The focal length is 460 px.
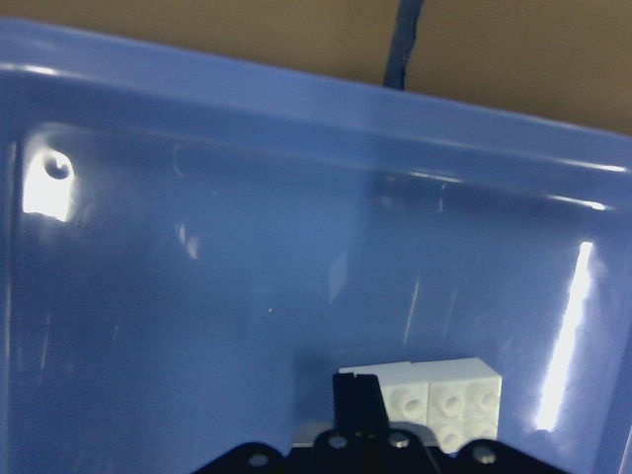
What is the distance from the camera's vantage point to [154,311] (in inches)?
6.81

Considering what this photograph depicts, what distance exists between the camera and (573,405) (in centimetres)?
22.3

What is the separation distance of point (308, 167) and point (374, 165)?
0.026m

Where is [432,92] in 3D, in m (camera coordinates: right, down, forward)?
(0.045, -0.058, 0.181)

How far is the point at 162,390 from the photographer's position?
0.179 metres

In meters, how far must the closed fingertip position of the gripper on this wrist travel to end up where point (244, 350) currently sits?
0.050

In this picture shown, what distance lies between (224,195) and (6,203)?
0.073 metres

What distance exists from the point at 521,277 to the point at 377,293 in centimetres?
6.7

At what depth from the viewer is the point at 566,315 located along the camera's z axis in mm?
212

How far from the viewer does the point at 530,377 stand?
0.214 m

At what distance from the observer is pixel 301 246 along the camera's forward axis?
0.591 ft

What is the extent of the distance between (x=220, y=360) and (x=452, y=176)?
0.119 metres

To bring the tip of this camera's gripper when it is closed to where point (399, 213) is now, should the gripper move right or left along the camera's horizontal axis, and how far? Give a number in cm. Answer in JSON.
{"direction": "right", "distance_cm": 2.0}

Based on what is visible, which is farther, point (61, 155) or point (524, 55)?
point (524, 55)

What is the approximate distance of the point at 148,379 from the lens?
0.177 metres

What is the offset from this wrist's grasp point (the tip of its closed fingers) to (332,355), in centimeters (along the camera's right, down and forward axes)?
(-0.7, -0.9, 3.1)

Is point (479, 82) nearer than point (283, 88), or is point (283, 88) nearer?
point (283, 88)

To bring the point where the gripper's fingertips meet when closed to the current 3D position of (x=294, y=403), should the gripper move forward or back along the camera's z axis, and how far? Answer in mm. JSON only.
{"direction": "forward", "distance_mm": 32}

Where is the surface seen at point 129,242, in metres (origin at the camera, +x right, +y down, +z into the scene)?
(-0.069, 0.001, 0.167)

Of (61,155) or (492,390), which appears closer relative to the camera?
(61,155)

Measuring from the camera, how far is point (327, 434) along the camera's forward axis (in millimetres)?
115

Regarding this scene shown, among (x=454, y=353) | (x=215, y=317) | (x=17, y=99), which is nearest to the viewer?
(x=17, y=99)

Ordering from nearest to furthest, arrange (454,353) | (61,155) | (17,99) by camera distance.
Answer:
(17,99)
(61,155)
(454,353)

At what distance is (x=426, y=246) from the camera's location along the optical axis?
0.191 m

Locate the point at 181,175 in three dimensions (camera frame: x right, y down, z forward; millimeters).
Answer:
(-50, -23, 166)

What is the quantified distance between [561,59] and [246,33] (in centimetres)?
12.9

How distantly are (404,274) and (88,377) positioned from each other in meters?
0.130
